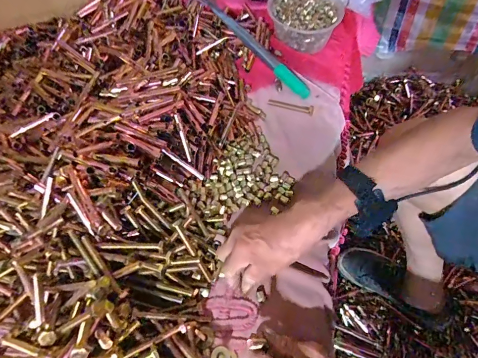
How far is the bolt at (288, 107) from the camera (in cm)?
64.5
